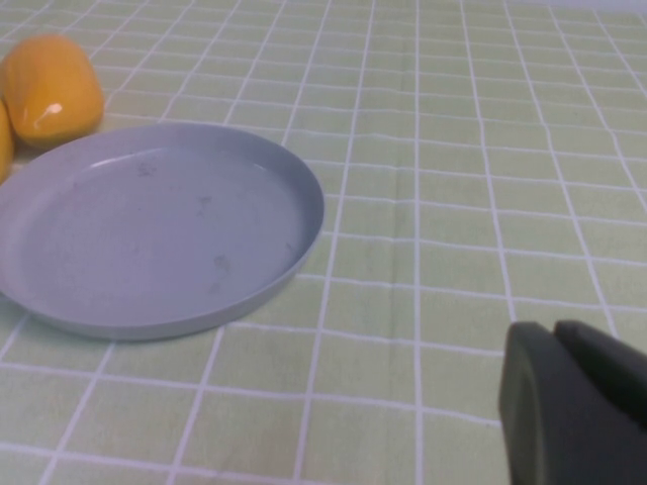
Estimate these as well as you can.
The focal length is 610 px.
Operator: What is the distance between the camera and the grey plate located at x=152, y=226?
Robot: Roughly 14.1 inches from the viewpoint.
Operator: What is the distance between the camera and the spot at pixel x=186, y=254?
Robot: Roughly 13.5 inches from the viewpoint.
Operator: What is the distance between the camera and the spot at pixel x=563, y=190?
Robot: Roughly 16.1 inches from the viewpoint.
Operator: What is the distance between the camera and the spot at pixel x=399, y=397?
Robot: Roughly 11.0 inches from the viewpoint.
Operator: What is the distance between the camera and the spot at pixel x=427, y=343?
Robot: Roughly 12.0 inches from the viewpoint.
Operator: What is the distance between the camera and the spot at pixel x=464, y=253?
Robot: Roughly 14.1 inches from the viewpoint.
